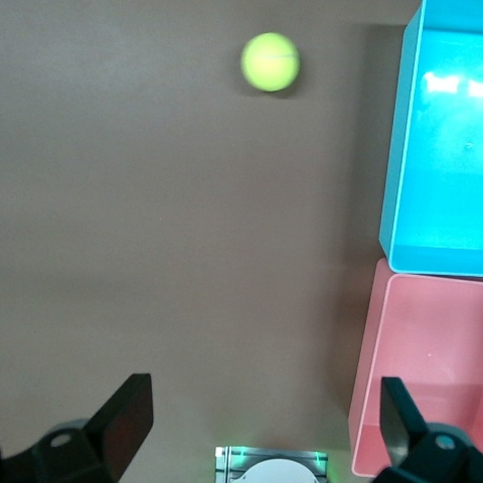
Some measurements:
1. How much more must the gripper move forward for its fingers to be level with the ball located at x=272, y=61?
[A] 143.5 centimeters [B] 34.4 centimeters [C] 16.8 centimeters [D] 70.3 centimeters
B
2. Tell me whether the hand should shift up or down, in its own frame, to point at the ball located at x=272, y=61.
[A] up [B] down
A
